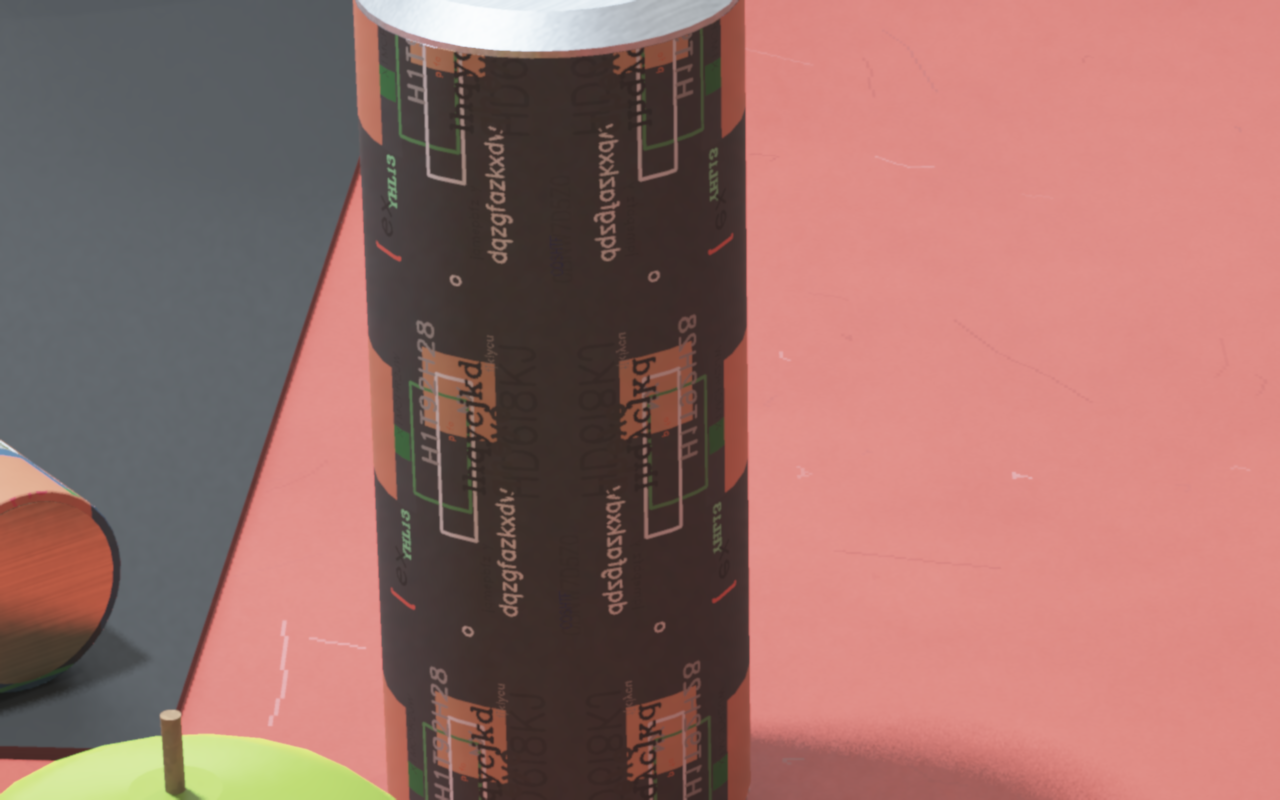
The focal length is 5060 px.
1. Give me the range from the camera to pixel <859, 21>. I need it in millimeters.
approx. 1022 millimetres
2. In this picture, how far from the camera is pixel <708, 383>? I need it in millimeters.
approx. 695 millimetres
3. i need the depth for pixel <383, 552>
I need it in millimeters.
approx. 715 millimetres
